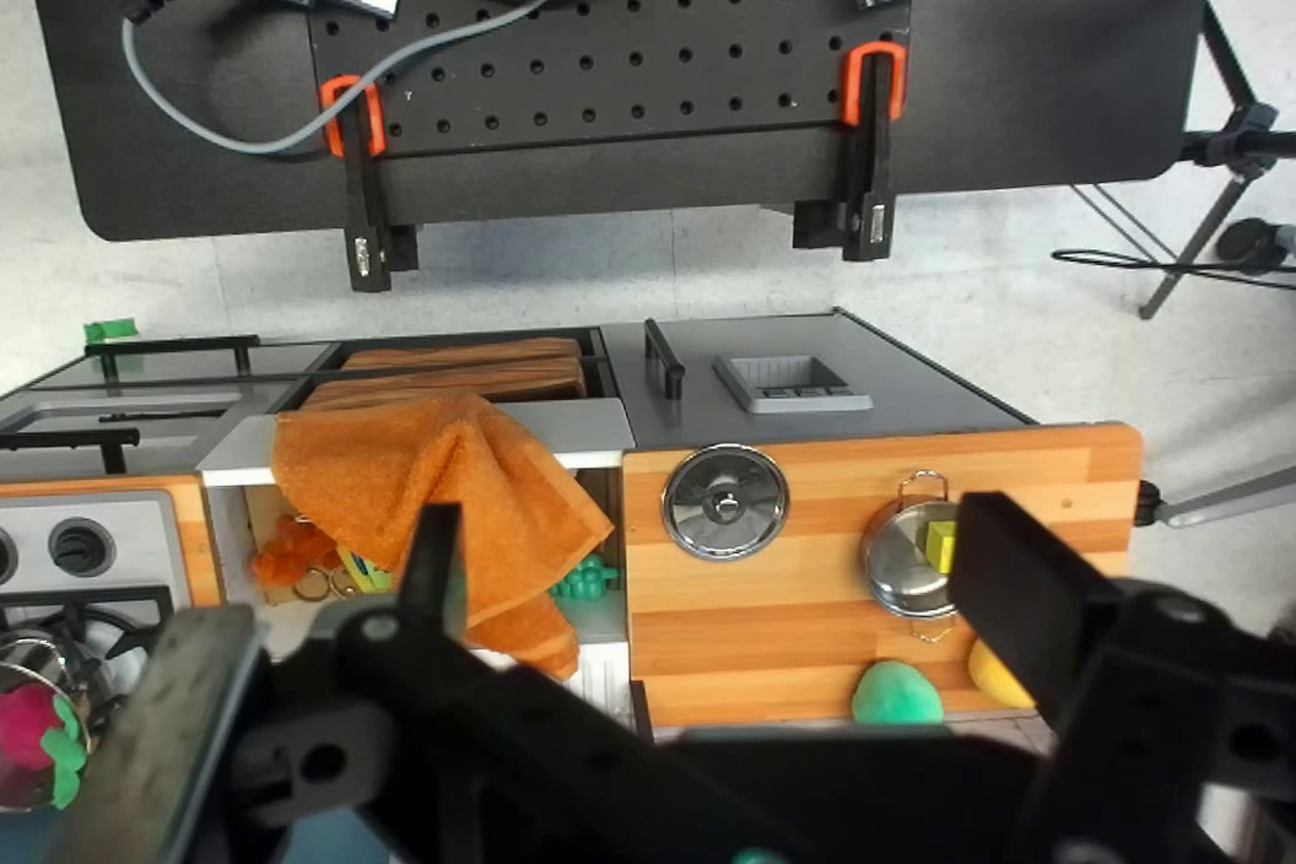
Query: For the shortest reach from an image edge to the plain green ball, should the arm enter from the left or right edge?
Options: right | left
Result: right
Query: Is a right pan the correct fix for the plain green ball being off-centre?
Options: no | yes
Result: yes
